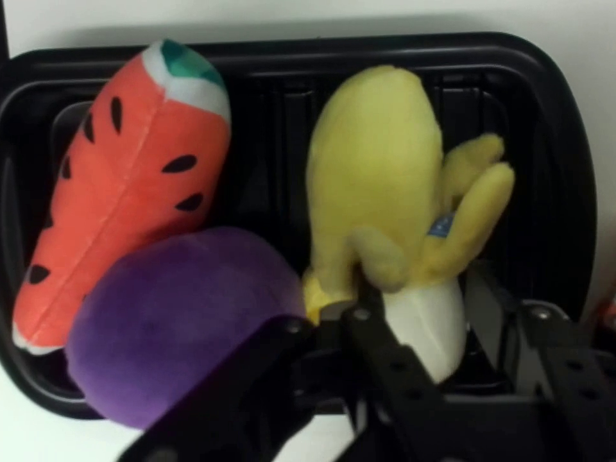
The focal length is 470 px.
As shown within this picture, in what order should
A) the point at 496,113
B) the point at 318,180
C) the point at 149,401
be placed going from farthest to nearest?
the point at 496,113 → the point at 318,180 → the point at 149,401

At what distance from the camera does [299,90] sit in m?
0.205

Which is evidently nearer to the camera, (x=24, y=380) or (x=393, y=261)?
(x=393, y=261)

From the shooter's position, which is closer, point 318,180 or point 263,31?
point 318,180

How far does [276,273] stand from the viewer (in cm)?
17.2

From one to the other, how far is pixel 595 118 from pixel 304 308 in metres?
0.154

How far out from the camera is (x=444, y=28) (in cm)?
20.5

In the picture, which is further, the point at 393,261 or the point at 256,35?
the point at 256,35

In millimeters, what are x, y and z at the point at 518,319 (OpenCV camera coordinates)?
(55, 23, 121)

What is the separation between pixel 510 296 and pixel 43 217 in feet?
0.657

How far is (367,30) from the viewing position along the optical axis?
0.683 feet

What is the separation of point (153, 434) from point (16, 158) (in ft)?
0.551

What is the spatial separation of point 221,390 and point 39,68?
16.4 centimetres

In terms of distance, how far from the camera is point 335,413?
0.204 metres

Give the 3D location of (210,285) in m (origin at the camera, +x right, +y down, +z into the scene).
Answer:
(-0.032, 0.018, 0.156)

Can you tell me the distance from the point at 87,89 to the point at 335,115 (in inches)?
4.29

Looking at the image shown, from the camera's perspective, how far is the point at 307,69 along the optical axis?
188 mm

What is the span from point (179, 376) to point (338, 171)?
8.4 centimetres

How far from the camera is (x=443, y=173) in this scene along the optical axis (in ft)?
0.561

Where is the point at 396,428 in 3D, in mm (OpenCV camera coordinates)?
(15, 33, 78)

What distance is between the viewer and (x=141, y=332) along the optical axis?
148mm

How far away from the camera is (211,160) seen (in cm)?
16.9

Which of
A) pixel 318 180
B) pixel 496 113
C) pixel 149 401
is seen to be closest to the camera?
pixel 149 401
